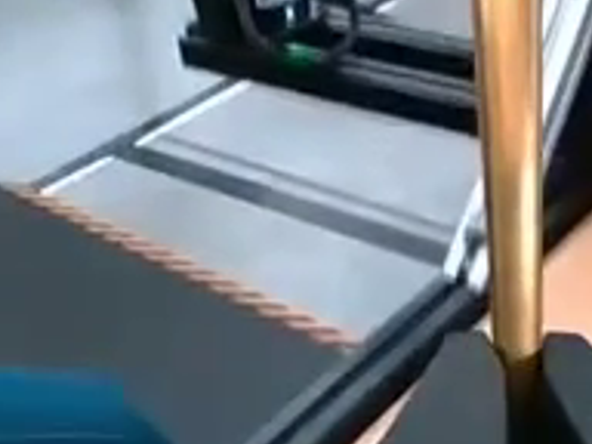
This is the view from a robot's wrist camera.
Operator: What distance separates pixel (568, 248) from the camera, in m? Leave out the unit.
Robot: 0.41
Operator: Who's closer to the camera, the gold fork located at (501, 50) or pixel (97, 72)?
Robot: gold fork located at (501, 50)
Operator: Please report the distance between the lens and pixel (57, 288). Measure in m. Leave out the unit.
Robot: 1.98
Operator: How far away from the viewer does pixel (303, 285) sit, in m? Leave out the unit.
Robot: 1.93
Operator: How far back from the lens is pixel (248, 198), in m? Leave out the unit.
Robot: 2.27
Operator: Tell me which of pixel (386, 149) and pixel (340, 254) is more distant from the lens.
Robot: pixel (386, 149)
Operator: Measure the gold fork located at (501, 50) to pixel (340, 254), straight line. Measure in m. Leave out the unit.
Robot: 1.93
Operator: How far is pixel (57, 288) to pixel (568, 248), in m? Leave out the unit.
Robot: 1.67
